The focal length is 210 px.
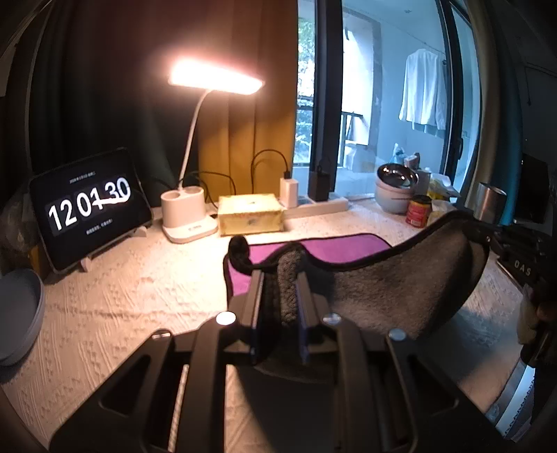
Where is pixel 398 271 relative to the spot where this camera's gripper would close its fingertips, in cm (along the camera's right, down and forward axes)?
(10.2, 0.4, 2.4)

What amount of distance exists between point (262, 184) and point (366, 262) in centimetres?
39.6

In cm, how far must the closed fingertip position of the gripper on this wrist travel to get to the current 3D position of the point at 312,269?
2.7

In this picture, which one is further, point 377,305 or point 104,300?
point 104,300

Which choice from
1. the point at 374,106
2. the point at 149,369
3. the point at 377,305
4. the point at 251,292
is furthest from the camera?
the point at 374,106

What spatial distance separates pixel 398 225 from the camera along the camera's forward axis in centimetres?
45.2

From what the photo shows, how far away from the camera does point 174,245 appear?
351 mm

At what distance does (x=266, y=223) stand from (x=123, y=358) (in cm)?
32.2

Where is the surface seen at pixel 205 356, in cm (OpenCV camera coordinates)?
(-2.3, 4.3, 5.7)

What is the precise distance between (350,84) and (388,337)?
2670mm

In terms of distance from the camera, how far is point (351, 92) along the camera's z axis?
2.021 metres

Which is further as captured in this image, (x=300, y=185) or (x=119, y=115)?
(x=300, y=185)

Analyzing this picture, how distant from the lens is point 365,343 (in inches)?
2.62

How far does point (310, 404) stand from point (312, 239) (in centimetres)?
28.4

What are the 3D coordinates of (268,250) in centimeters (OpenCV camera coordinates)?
(-1.2, 4.2, 34.9)

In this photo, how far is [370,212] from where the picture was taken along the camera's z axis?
520 mm

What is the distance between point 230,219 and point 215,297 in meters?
0.162

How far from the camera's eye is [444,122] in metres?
1.193

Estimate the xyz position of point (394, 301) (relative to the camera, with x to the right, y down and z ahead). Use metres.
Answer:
(0.087, 0.056, 0.134)

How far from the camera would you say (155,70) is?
296 mm

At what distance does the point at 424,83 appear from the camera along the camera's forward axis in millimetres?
1216

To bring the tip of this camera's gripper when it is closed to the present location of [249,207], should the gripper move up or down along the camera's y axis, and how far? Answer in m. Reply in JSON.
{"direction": "up", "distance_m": 0.068}

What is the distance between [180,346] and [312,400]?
0.488ft

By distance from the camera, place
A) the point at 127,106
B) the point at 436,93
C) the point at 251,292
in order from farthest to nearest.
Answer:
the point at 436,93 → the point at 127,106 → the point at 251,292

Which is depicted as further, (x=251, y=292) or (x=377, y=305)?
(x=377, y=305)

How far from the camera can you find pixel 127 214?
351 millimetres

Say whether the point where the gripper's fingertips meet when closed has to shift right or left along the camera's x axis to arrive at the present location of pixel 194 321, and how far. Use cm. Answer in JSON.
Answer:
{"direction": "left", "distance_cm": 9.4}
